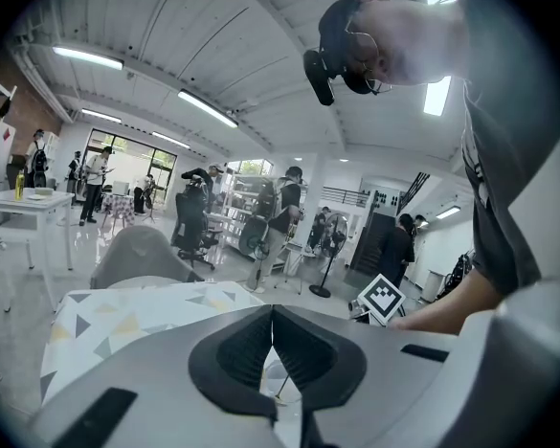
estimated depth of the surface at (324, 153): 2.873 metres
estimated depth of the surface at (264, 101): 2.286 metres
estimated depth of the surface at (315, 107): 2.103 metres
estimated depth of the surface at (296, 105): 2.199 metres
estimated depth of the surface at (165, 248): 0.661 metres
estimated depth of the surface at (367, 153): 2.520 metres
